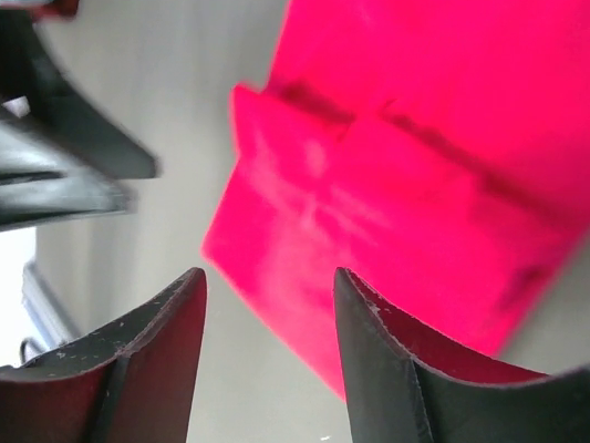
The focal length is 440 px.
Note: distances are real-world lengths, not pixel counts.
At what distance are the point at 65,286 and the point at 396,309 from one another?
24.97 inches

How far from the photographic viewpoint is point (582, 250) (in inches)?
7.05

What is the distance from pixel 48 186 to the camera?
20.9cm

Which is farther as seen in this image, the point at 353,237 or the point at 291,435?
the point at 291,435

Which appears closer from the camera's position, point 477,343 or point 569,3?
point 569,3

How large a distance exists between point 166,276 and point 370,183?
0.882 feet

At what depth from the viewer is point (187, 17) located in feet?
1.11

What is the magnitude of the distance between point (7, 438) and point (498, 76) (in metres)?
0.20

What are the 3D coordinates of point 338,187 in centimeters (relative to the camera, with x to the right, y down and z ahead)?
(2.2, -1.7, 22.1)

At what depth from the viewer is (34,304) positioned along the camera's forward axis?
28.84 inches

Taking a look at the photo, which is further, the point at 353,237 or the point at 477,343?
the point at 353,237

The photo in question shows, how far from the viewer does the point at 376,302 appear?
0.11 meters

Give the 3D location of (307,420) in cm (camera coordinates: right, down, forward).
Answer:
(0.9, 14.0, 30.5)

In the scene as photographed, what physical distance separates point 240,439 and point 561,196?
311mm

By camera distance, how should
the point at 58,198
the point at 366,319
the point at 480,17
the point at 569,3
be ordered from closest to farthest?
the point at 366,319, the point at 569,3, the point at 480,17, the point at 58,198

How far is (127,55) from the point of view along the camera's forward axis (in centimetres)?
41.2

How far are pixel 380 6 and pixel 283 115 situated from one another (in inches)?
2.92

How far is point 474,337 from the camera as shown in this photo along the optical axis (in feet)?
0.66

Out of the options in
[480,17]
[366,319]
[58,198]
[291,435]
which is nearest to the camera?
[366,319]

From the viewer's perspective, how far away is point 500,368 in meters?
0.07

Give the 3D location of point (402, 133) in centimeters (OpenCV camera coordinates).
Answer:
(5.1, -4.2, 20.8)

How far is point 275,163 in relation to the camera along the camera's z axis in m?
0.25

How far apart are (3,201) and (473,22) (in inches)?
9.32
